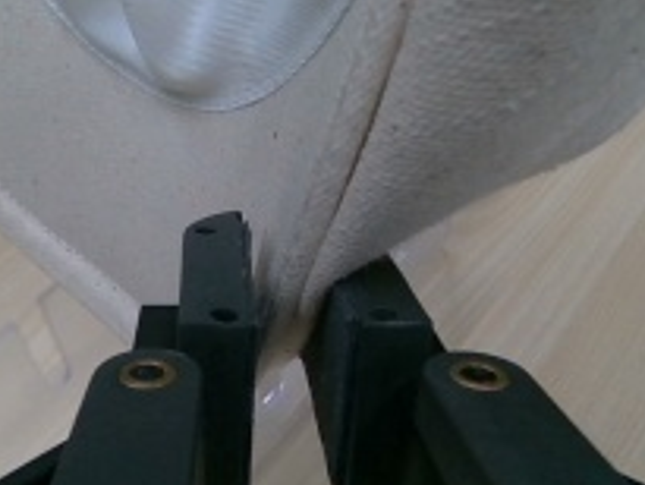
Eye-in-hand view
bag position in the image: x=508, y=70
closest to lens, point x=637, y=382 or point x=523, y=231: point x=637, y=382
